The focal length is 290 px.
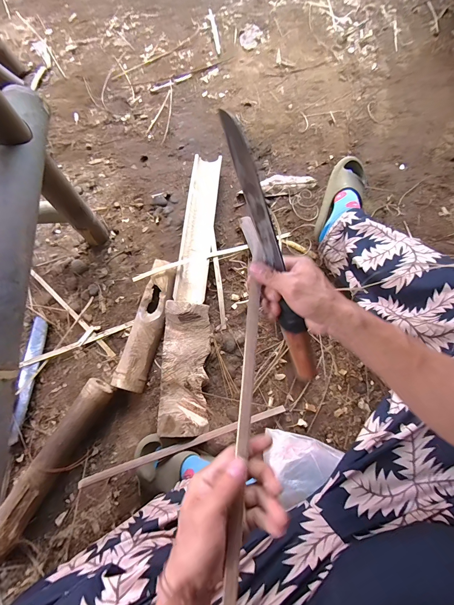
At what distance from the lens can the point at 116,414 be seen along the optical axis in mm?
670

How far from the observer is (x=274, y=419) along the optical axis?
664 millimetres

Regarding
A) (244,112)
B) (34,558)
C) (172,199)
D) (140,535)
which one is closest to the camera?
(140,535)

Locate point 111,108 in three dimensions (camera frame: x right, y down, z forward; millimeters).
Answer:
(-364, -608, 923)

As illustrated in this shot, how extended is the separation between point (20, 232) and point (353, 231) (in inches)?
25.34

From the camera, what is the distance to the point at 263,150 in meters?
0.884

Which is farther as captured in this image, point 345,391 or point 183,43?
point 183,43

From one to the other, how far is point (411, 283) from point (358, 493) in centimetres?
36.6

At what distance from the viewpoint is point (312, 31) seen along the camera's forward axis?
99.7 cm

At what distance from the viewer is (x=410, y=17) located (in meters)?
1.011

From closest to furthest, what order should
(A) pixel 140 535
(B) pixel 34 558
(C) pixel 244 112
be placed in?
(A) pixel 140 535
(B) pixel 34 558
(C) pixel 244 112

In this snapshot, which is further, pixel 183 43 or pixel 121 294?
pixel 183 43

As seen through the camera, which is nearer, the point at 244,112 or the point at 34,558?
the point at 34,558

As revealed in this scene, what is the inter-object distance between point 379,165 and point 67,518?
1188mm

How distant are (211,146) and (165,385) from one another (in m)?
0.695

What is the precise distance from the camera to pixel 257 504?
0.988 feet

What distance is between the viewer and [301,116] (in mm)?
905

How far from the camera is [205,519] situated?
0.263 m

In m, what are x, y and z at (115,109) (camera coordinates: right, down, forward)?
(-0.349, -0.606, 0.923)

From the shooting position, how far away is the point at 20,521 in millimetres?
572

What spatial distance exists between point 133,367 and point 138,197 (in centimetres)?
48.0

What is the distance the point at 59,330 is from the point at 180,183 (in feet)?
1.688

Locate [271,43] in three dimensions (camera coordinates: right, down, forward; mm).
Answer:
(151, -872, 992)
